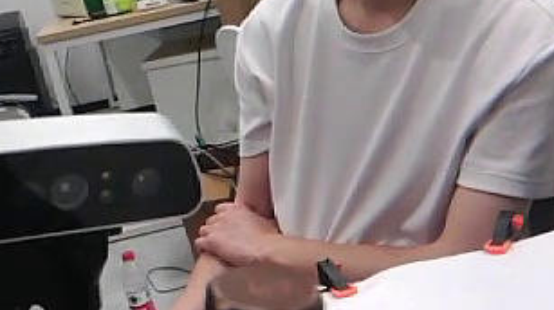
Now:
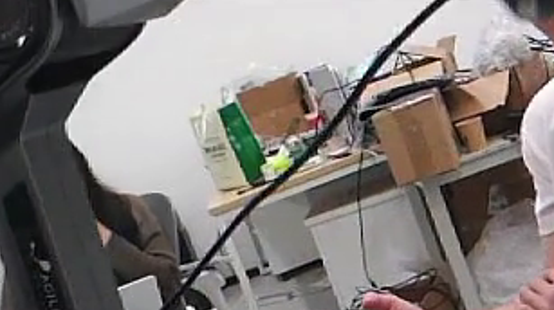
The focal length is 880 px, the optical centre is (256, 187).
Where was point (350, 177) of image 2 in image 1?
[198, 24]
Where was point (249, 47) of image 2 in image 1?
out of view
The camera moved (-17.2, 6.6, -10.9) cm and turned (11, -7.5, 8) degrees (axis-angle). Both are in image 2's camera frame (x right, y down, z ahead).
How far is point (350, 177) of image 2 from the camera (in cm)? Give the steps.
Same point in image 1: (198, 24)
Lens distortion: small
Corrected for the turn = (198, 24) rotated by (-11, 7.5, -8) degrees = (303, 196)
Shift in x = 303 − 350 = -47 px
Pixels from centre = 303 − 256 = 47 px
Depth = (focal length × move right − pixels from centre × move ahead) / shift = (880 × (-17.2) − 47 × (-10.9)) / (-47) = (-15136 − (-512.3)) / (-47) = -14623.7 / (-47) = 311.1 cm
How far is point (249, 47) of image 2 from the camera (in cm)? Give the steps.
Same point in image 1: out of view, so can't triangulate
Estimated depth ≈ 401.1 cm
